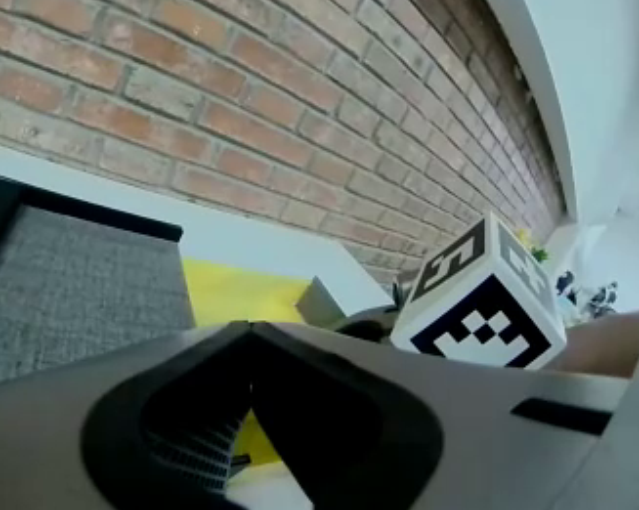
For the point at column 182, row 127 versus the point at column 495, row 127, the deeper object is the point at column 495, row 127.
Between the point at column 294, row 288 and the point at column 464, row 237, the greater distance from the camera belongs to the point at column 294, row 288.
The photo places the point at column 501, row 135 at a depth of 0.916 meters.
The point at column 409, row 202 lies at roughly 0.820 meters from the camera.
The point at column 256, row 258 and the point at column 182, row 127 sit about 0.237 meters from each other.
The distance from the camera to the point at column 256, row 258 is 0.457 meters.
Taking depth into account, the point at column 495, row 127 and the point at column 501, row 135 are 0.069 meters apart.
